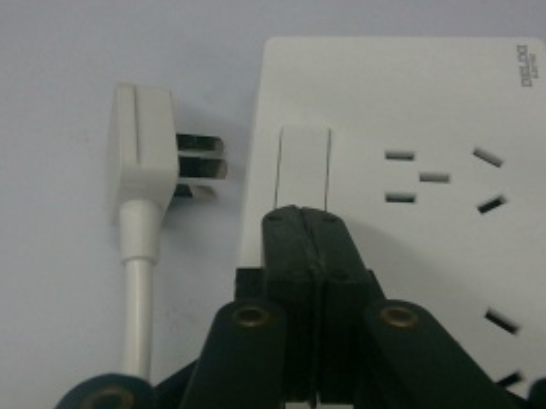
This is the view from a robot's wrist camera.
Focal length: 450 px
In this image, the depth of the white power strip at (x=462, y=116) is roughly 5.0 inches.
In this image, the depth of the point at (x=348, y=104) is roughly 5.2 inches.
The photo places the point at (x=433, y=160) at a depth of 4.8 inches.
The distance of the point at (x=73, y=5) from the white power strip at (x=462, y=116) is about 6.5 inches.
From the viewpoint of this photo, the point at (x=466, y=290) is 4.3 inches away.
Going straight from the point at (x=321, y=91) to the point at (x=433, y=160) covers 1.5 inches.
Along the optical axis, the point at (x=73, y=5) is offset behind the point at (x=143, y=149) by 2.8 inches.
